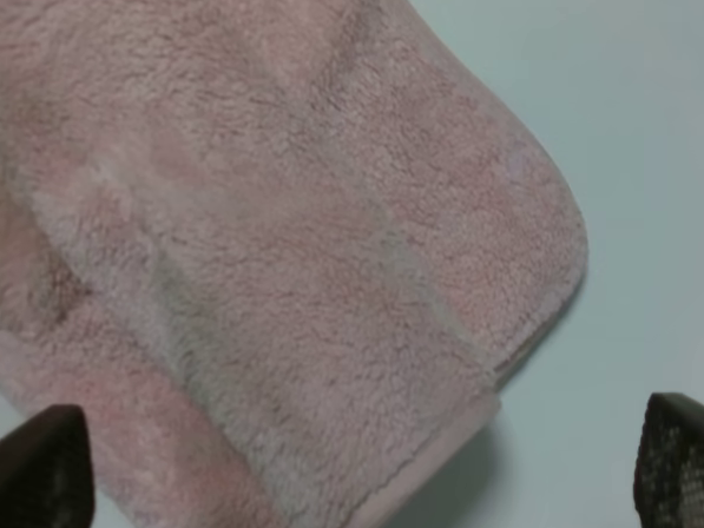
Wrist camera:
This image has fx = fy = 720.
Input: What distance separates pixel (183, 86) from pixel (660, 449)?
(a) 8.0 centimeters (b) 4.5 centimeters (c) 2.5 centimeters (d) 14.3 centimeters
Output: d
Input: Please report the distance between the lens and pixel (538, 480).
(a) 44.9 centimeters (b) 12.1 centimeters (c) 23.3 centimeters
Output: c
Input: hey which is further back, pixel (660, 449) or pixel (514, 463)
(a) pixel (514, 463) (b) pixel (660, 449)
Output: a
Input: What's the depth to pixel (183, 86)?
(a) 19.0 centimeters (b) 29.1 centimeters
Output: a
Input: What distance is pixel (481, 112) from the camera at?
(a) 22.5 centimeters (b) 10.6 centimeters (c) 47.8 centimeters
Output: a
Input: For this image, determine the depth of pixel (291, 116).
(a) 20.0 centimeters (b) 71.2 centimeters (c) 37.7 centimeters
Output: a
Input: What's the camera depth reading for pixel (176, 411)?
(a) 10.6 centimeters (b) 20.9 centimeters
Output: b
Input: Not the pixel distance, the real one: how far is pixel (291, 116) from pixel (481, 112)?
(a) 12.8 centimeters (b) 3.1 centimeters (c) 6.3 centimeters
Output: c
